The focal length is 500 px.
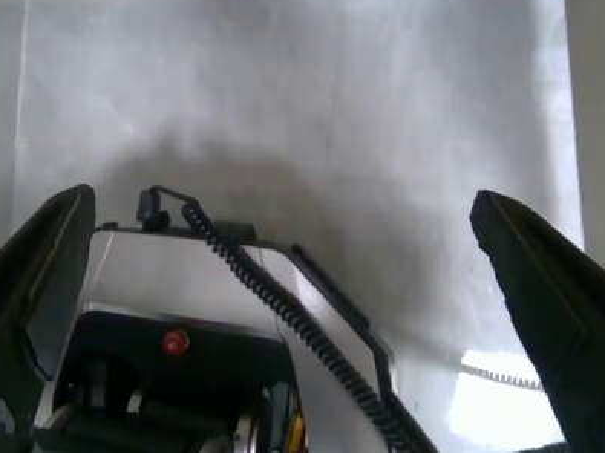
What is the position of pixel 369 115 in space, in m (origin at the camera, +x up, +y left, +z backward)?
(0.156, -0.092, -0.712)

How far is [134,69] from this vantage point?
30.65 inches

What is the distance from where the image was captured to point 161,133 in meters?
0.781

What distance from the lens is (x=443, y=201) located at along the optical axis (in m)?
0.706

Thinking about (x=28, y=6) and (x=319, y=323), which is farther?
(x=28, y=6)

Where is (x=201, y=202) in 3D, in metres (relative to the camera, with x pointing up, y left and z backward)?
(0.037, 0.159, -0.772)

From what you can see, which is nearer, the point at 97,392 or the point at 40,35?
the point at 97,392

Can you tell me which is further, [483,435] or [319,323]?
[483,435]

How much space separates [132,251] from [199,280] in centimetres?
8.8

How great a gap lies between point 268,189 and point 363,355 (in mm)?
320

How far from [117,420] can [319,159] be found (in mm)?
432

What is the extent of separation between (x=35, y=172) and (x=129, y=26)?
300mm

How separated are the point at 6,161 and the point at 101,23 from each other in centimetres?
28.9

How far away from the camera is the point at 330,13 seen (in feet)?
2.309

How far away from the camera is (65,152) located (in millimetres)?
817

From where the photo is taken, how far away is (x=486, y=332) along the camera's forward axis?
720mm

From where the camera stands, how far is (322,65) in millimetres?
716

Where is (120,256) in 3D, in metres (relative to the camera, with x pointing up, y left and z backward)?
(-0.034, 0.209, -0.556)

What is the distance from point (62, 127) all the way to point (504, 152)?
0.689m

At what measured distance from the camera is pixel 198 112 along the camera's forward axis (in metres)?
0.766

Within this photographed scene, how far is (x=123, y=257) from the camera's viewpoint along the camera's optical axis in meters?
0.555
